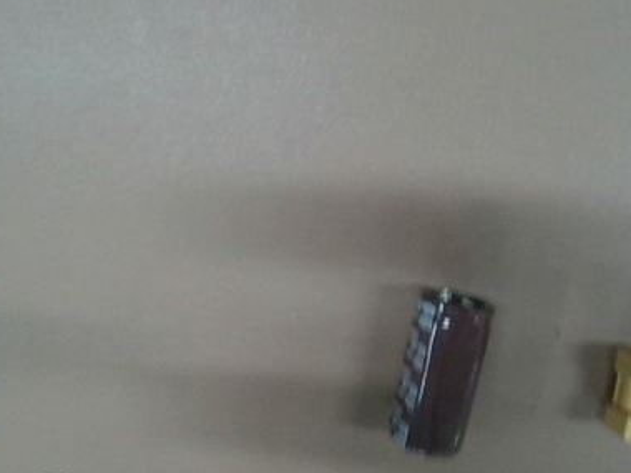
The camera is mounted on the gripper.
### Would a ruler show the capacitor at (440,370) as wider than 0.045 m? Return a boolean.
false

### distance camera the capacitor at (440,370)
9.7 in

